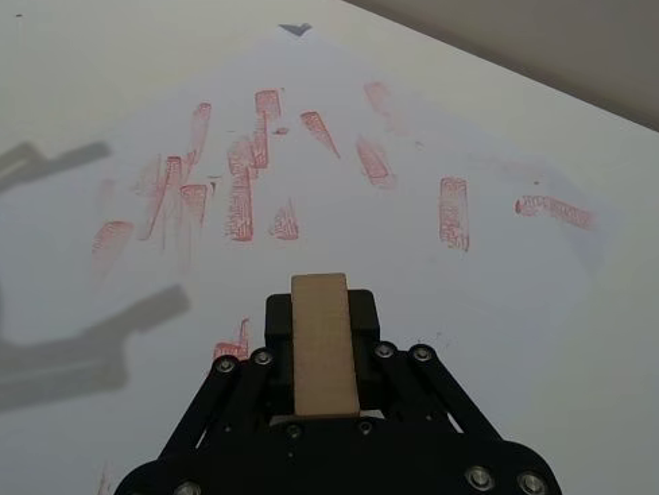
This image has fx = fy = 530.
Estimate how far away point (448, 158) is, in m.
0.265
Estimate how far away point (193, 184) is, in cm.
23.8
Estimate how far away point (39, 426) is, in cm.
17.3
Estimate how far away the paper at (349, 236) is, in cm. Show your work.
Physical size ≈ 26.2 cm
Edges: (2, 290), (592, 199)
Size in the image = √((592 - 2)² + (290 - 199)²) = 597 px
Depth = focal length × physical size / size in the image = 530 × 26.2 / 597 = 23.3 cm
